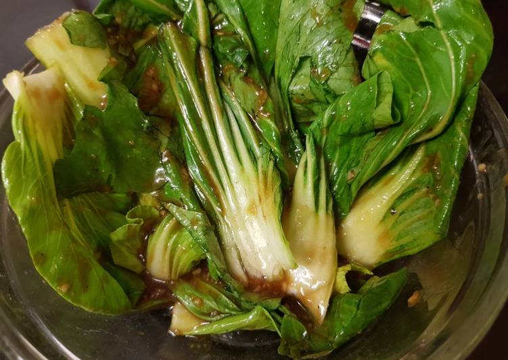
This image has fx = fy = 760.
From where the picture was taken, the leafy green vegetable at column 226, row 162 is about 13.1 in away.
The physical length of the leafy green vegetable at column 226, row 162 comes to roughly 4.7 in.
